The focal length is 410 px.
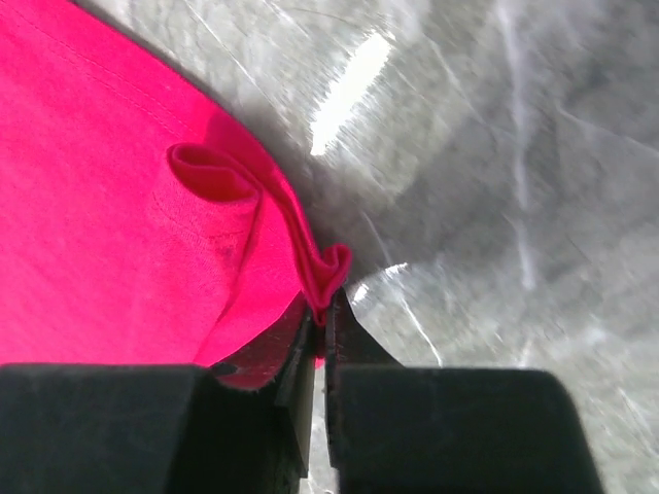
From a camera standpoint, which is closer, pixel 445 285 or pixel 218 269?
pixel 445 285

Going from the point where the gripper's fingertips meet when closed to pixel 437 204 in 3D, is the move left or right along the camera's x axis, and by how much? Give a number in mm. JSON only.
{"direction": "right", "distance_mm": 35}

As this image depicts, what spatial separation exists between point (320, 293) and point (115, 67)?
0.345ft

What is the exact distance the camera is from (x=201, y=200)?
13.5 centimetres

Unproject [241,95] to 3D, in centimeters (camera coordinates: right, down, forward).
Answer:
(-3.0, -4.7, 12.6)

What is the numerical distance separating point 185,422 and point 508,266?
0.376 feet

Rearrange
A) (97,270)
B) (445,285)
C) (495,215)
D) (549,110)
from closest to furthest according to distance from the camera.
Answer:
(549,110), (495,215), (445,285), (97,270)

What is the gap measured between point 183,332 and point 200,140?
0.377 feet

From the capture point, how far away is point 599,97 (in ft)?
0.298

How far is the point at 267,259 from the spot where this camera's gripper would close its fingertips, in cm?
2.7

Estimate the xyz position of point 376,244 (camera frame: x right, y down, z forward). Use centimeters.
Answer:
(1.3, 0.0, 14.0)

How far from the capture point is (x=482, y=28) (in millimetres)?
92

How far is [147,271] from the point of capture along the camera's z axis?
0.198 m

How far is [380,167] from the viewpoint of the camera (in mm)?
123

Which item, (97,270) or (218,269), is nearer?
(218,269)

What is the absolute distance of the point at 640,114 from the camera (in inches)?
3.53

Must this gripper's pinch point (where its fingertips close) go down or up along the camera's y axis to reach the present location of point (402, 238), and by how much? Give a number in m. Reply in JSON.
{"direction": "up", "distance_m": 0.021}

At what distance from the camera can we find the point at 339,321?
0.346ft

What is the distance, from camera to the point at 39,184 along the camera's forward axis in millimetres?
194

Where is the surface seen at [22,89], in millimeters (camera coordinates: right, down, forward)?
(-126, -62, 159)

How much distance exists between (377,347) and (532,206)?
0.200 feet

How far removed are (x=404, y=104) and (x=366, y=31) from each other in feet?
0.068

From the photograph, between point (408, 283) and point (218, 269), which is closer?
point (408, 283)

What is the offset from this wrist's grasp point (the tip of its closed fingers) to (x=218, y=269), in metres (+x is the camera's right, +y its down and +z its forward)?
(-0.044, -0.009, 0.017)

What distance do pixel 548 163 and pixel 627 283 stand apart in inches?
1.73

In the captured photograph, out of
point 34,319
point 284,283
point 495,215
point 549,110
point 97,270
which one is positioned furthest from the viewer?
point 34,319

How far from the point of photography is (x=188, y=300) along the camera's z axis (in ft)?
0.632
